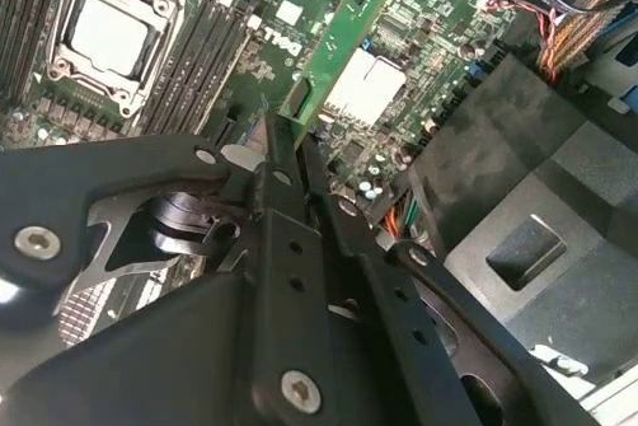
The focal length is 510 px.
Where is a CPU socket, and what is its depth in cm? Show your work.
Position in the image: (117, 26)
Edges: (59, 1), (167, 57)
Apparent size = sqrt((167 - 59)^2 + (57 - 1)^2) = 122 px
Physical size: about 7.7 cm
Distance from the camera = focal length * physical size / apparent size = 510 * 7.7 / 122 = 32.2 cm
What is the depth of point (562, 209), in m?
0.215
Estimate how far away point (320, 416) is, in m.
0.064
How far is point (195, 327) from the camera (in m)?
0.077
